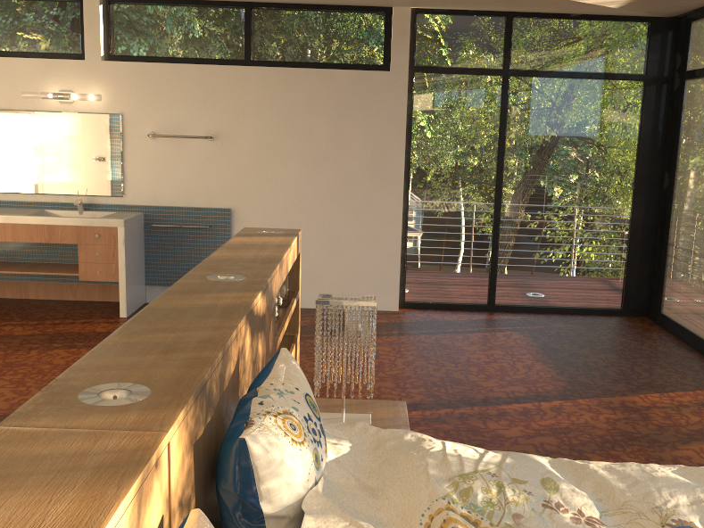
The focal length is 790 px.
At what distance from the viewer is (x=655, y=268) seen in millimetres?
6686

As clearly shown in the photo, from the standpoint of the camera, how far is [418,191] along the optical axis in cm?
664

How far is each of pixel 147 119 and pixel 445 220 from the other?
102 inches

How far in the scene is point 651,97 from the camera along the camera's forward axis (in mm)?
6461

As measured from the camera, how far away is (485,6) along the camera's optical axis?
5.72 meters

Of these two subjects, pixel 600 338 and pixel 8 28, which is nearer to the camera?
pixel 600 338

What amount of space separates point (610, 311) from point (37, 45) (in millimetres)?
5258

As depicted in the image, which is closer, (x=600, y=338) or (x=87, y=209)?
(x=600, y=338)

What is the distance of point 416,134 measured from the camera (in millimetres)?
6559

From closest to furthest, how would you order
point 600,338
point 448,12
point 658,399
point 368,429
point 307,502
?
point 307,502 → point 368,429 → point 658,399 → point 600,338 → point 448,12

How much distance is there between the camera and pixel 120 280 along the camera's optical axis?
6.14 m

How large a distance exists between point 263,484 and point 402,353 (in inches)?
149

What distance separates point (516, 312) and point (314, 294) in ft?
5.73

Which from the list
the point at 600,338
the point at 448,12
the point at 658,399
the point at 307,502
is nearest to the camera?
the point at 307,502

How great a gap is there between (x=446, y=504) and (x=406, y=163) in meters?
5.03

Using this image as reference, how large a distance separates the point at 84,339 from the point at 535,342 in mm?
3248

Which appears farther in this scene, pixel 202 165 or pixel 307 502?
pixel 202 165

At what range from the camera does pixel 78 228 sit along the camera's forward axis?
6083mm

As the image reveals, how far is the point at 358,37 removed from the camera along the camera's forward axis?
6.41 metres

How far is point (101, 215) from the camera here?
21.4 ft

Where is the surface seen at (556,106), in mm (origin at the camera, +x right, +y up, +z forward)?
(1688, 1299, 6496)

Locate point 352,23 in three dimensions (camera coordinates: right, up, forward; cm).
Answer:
(0, 194, 640)

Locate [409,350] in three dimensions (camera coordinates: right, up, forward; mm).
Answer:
(399, -609, 5499)
